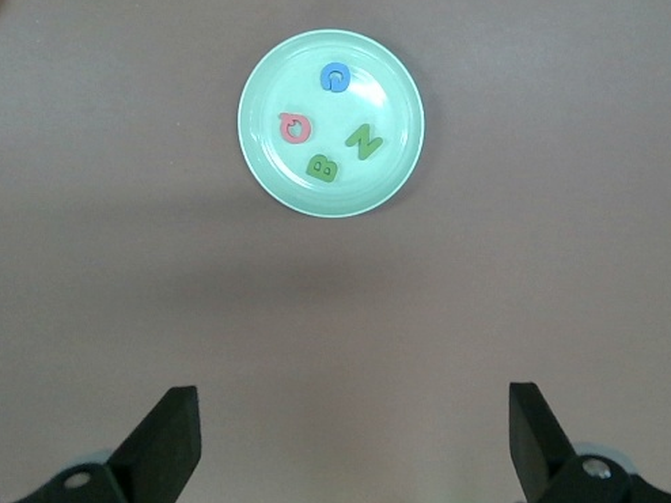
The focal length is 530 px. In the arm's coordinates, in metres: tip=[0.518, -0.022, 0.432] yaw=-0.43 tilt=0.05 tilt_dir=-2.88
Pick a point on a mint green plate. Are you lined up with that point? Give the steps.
Mint green plate: at (329, 112)
Going straight down, the gripper lands at: (390, 200)
Error right in the picture ≈ -0.067 m
Error up in the picture ≈ 0.096 m
Picture right, in the arm's axes = (cos(yaw), sin(yaw)) = (cos(-0.43), sin(-0.43)) = (0.909, -0.417)
Picture up, in the arm's axes = (-sin(yaw), cos(yaw)) = (0.417, 0.909)
Move = error right * picture right + error up * picture up = -0.067 * (0.909, -0.417) + 0.096 * (0.417, 0.909) = (-0.021, 0.115) m
Target = tip + move = (0.518, -0.022) + (-0.021, 0.115) = (0.497, 0.093) m
Distance to move = sqrt((-0.021)^2 + 0.115^2) = 0.117 m
Lined up (within 0.02 m)? 0.117 >= 0.02, so no
